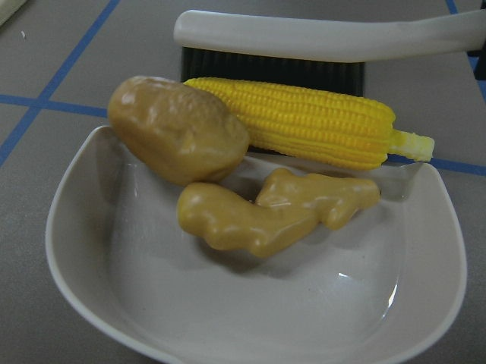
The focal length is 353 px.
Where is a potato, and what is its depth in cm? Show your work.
Position in the image: (175, 129)
Edges: (123, 82), (229, 171)
Size in the image = sqrt((229 - 123)**2 + (171 - 82)**2) = 138 px
Physical size ~ 8.3 cm
Distance = focal length * physical size / size in the image = 353 * 8.3 / 138 = 21.2 cm
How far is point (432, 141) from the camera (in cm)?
23.5
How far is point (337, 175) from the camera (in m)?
0.25
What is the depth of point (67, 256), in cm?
18.4
